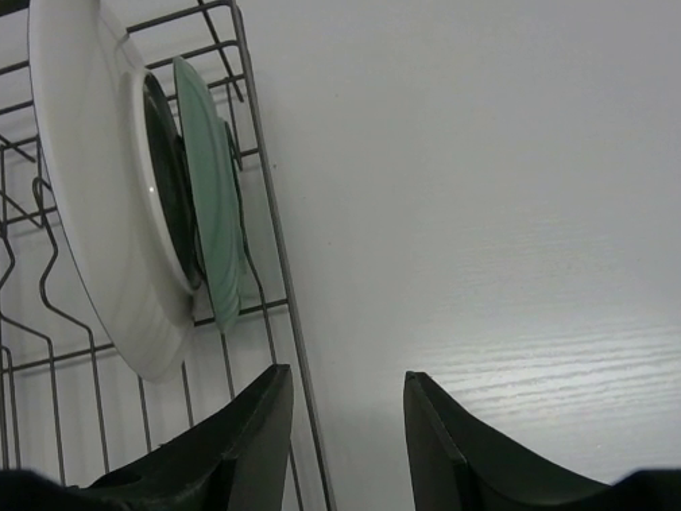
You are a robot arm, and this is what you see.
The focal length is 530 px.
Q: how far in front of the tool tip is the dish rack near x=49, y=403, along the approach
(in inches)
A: Approximately 4.4 inches
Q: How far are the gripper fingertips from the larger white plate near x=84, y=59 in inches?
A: Approximately 6.6 inches
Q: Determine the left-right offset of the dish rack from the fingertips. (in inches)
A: 8.2 inches left
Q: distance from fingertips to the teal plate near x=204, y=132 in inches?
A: Approximately 6.2 inches
